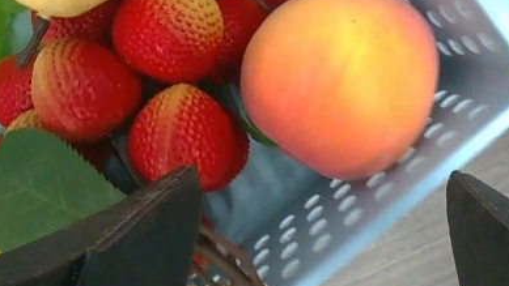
If the gripper stays where it is, which is farther from its fingertips, the green leaf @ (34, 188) or the orange-red peach? The green leaf.
Which is it in the photo: is the light-blue basket @ (301, 222) to the left or to the right of the red strawberry @ (168, 20)? Right.
In the camera image, is the red strawberry @ (168, 20) up or down from the orange-red peach? Up.
To reach the red strawberry @ (168, 20), which vertical direction in the picture must the light-blue basket @ (301, 222) travel? Up.
